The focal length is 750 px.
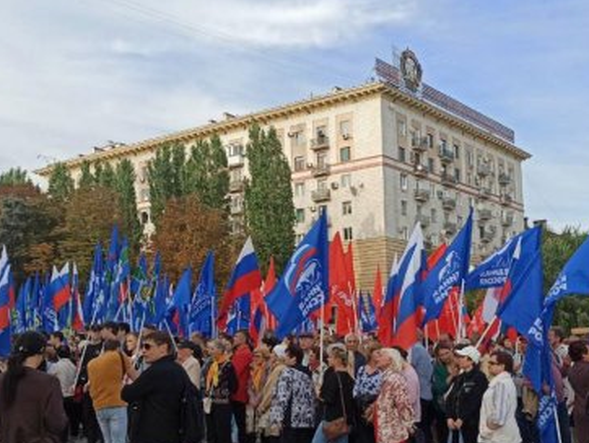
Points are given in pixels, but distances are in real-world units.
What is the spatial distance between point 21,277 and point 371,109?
31.8 m

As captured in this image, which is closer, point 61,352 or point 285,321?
point 285,321

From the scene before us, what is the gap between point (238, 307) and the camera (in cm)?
1744

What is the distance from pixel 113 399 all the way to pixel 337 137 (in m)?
58.8

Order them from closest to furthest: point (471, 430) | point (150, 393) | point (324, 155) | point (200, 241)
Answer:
point (150, 393) → point (471, 430) → point (200, 241) → point (324, 155)

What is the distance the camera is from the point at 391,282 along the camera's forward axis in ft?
39.5

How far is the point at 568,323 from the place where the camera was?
55.3 m

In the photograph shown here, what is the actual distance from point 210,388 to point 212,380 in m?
0.13

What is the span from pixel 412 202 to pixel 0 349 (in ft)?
184

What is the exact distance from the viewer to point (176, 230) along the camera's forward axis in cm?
5031

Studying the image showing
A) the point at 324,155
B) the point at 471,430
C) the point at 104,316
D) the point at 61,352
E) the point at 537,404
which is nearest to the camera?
the point at 471,430

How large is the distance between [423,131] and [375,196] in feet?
33.6

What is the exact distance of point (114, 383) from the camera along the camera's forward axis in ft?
33.0

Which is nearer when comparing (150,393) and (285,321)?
(150,393)

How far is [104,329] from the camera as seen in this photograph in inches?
414

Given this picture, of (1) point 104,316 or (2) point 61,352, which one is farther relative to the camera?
(1) point 104,316

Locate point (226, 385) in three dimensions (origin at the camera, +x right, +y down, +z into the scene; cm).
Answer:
(-101, 246, 1121)

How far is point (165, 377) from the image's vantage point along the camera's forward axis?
22.0 ft

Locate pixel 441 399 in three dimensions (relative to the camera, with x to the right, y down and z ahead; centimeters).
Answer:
(228, 276, 1133)

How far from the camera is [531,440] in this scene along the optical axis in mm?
12369

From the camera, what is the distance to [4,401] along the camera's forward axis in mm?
5612

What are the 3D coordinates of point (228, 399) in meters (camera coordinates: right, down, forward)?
(-0.98, 2.67, 11.17)

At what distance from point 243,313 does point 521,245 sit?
26.5 ft
